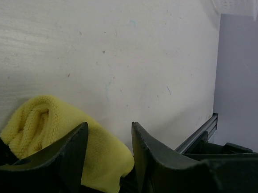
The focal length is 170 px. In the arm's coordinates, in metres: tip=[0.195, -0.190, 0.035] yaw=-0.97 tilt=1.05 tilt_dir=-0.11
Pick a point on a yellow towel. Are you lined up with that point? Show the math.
Yellow towel: pixel (41, 121)
Spot straight below the gripper: (100, 122)
Gap right in the picture ≈ -0.050 m
Gap up in the picture ≈ 0.010 m
Picture right, in the arm's axes = (cos(yaw), sin(yaw)) = (cos(-0.97), sin(-0.97)) = (0.565, -0.825)
Picture up, in the arm's axes = (-sin(yaw), cos(yaw)) = (0.825, 0.565)
Move = gap right × picture right + gap up × picture up = -0.050 × (0.565, -0.825) + 0.010 × (0.825, 0.565) = (-0.020, 0.047) m
New position = tip + move = (0.195, -0.190) + (-0.020, 0.047) = (0.175, -0.143) m
Distance to move = √((-0.020)² + 0.047²) = 0.051 m
Lined up (within 0.02 m)? 0.051 ≥ 0.02, so no
